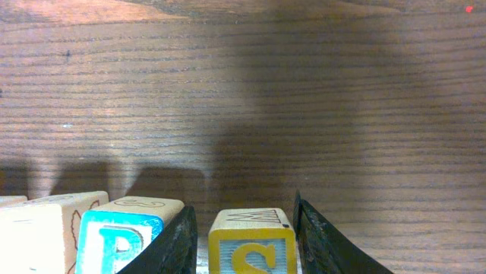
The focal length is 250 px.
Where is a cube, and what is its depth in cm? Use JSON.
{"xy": [252, 235], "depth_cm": 7.8}
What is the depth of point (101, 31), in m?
0.122
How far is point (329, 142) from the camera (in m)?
0.113
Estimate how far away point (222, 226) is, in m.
0.083
